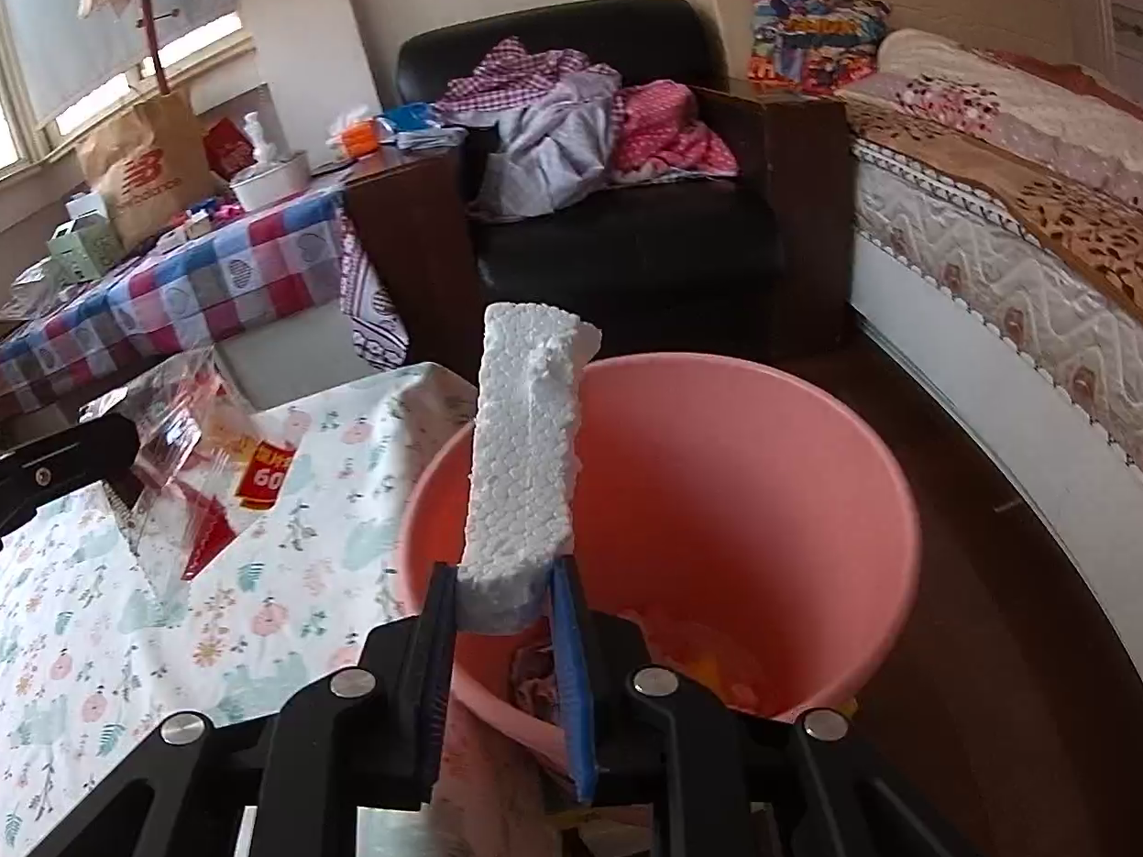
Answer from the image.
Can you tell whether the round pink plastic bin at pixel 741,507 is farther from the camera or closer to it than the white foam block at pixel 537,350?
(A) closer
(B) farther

B

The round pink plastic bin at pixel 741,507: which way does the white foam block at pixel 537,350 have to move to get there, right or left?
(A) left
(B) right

B

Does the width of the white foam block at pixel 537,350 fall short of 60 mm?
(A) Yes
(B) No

A

